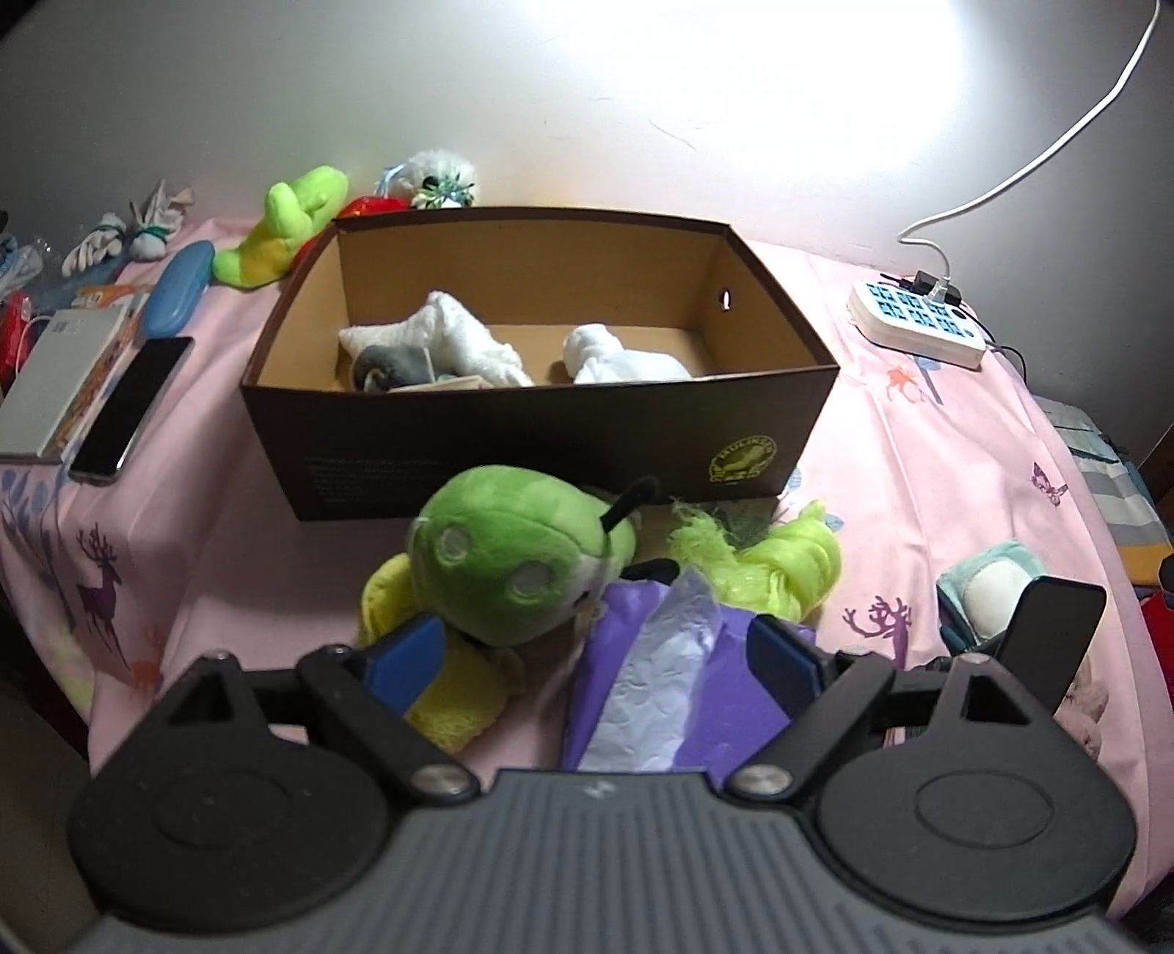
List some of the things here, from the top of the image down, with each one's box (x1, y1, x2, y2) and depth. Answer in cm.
- lime green plush toy: [212, 166, 349, 289], 45.6 cm
- brown cardboard box: [241, 208, 838, 520], 46.7 cm
- white power strip: [847, 282, 987, 370], 52.2 cm
- white cloth: [339, 291, 533, 387], 35.5 cm
- white cloth: [564, 324, 691, 385], 38.5 cm
- lime green plush toy: [360, 465, 655, 752], 20.1 cm
- green plush toy: [407, 465, 636, 647], 20.1 cm
- neon green hair toy: [668, 501, 841, 622], 27.7 cm
- black smartphone: [996, 576, 1107, 713], 19.8 cm
- purple plastic package: [561, 581, 789, 785], 20.1 cm

